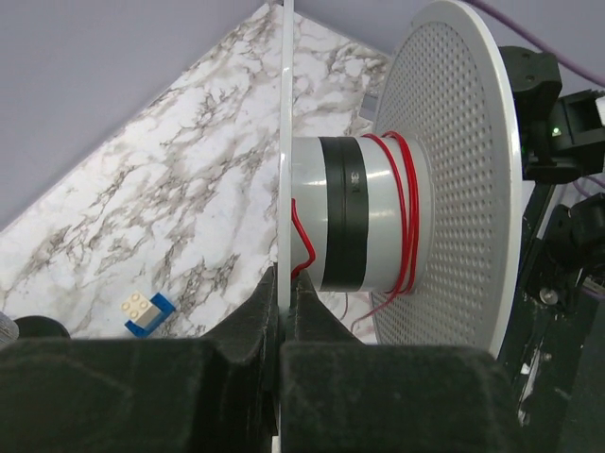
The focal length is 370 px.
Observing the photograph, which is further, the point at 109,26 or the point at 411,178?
the point at 109,26

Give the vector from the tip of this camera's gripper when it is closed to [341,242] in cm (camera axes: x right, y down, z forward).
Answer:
(2.1, -1.4, 0.3)

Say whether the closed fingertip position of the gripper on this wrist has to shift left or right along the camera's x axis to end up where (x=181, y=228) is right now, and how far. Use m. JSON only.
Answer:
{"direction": "left", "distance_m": 0.196}

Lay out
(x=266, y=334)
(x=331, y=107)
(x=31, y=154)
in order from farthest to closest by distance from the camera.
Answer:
1. (x=331, y=107)
2. (x=31, y=154)
3. (x=266, y=334)

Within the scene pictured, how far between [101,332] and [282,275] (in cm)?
53.4

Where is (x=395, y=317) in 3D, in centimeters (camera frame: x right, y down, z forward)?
(4.5, 4.4, 18.5)

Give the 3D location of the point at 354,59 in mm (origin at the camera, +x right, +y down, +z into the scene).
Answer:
(107, -373, 803)

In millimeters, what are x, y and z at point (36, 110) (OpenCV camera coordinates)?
(-393, -176, 535)

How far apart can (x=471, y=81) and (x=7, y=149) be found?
2.087ft

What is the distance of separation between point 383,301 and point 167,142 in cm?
59.8

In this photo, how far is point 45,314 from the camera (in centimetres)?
53.5

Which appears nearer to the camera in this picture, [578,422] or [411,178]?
[411,178]

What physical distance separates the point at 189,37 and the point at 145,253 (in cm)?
44.0

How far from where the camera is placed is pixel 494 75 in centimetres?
10.9

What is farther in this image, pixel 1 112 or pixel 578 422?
pixel 578 422

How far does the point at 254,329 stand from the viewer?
0.085 meters

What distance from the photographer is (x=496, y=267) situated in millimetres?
107

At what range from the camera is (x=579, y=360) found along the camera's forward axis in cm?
56.5

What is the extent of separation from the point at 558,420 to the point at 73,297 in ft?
2.401

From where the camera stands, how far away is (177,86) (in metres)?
0.735

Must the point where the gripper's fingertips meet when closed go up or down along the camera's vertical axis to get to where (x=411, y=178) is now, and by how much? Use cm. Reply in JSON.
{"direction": "up", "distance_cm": 4.0}

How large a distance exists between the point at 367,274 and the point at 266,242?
0.458m

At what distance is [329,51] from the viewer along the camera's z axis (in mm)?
809

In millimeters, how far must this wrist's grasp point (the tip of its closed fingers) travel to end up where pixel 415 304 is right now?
59

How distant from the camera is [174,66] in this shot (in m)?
0.729

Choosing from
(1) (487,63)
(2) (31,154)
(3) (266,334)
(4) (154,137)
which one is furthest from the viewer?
(4) (154,137)

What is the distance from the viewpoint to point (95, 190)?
2.053 feet
